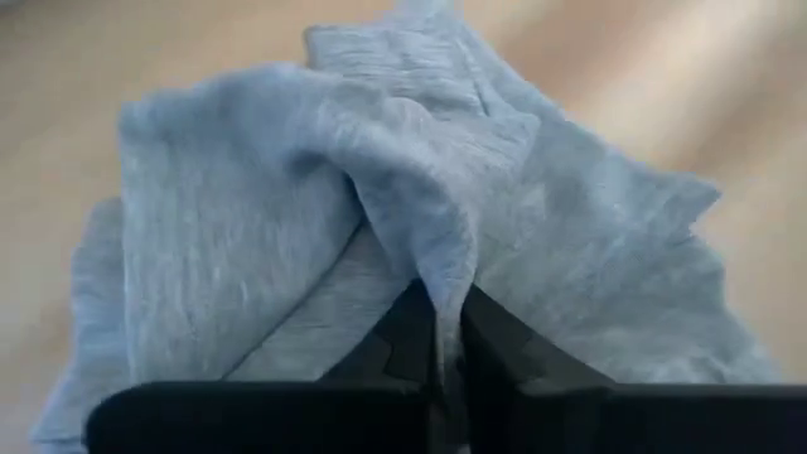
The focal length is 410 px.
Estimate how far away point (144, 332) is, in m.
0.097
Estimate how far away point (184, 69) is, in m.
0.130
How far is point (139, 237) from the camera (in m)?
0.104
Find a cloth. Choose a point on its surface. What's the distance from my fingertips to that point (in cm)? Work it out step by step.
Where the fingertips would meet: pixel (444, 302), depth ~ 11.0 cm
Cloth: pixel (359, 172), depth ~ 10.7 cm
Ahead = object depth - fingertip depth = 10.7 - 11.0 = -0.3 cm
Right of the fingertips ~ -2.2 cm
Down from the fingertips ~ -3.5 cm
Straight-line distance = sqrt(ahead**2 + right**2 + down**2) = sqrt((-0.3)**2 + (-2.2)**2 + (-3.5)**2) = 4.1 cm
